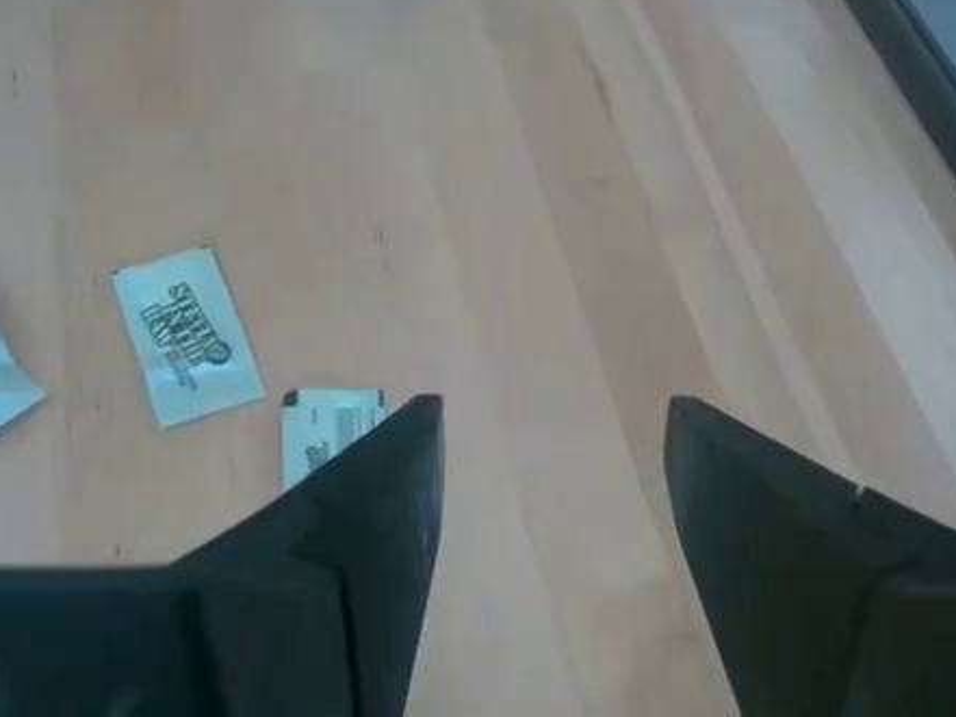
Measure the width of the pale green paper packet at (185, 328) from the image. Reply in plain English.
I'd say 34 millimeters.
